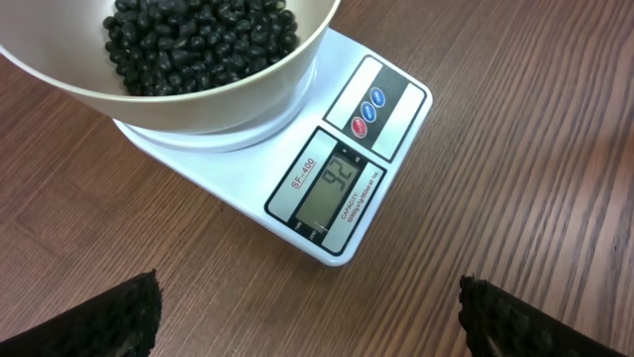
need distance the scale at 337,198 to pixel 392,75 105 mm
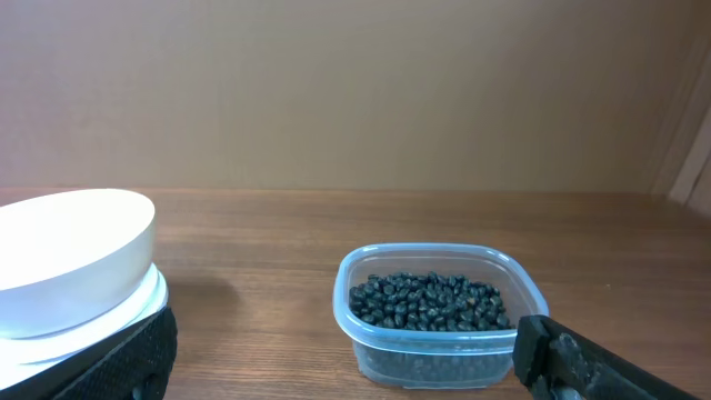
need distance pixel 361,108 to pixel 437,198 194 mm
